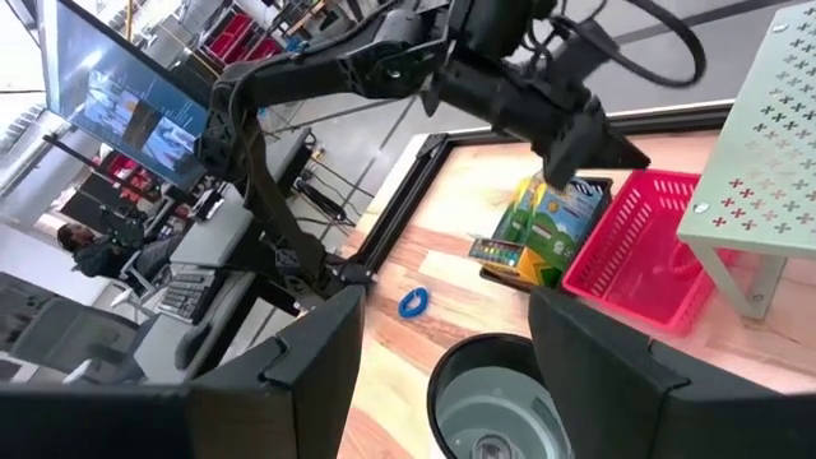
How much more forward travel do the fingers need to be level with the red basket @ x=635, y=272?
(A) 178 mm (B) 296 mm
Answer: B
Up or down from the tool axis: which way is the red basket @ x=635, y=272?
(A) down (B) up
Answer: A
